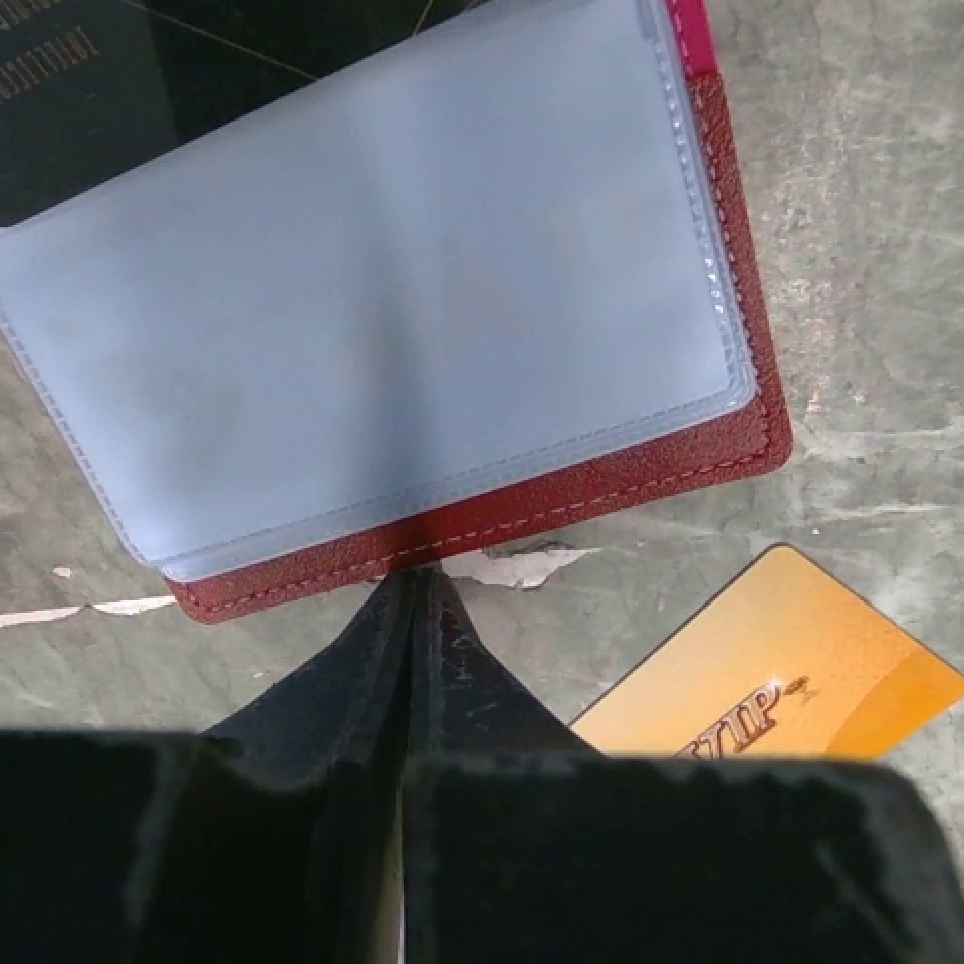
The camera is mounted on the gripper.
Input: Does the part of the small red card holder at x=732, y=446 fall inside the left half of the frame?
[A] no [B] yes
Output: [A]
Input: Would a small move of the gripper to the camera's left take it farther from the orange-gold card at x=786, y=677?
[A] yes [B] no
Output: [A]
Input: If x-coordinates increased from the right edge toward the left edge, would the dark card at x=35, y=91 have a higher x-coordinate than the orange-gold card at x=786, y=677?
[A] yes [B] no
Output: [A]
Input: Which border of the frame, right or left, lies nearest the small red card holder at x=732, y=446?
[A] left [B] right
Output: [B]
Input: If this photo were flipped horizontally, would the dark card at x=35, y=91 appear on the right or left side of the gripper?
[A] right [B] left
Output: [A]
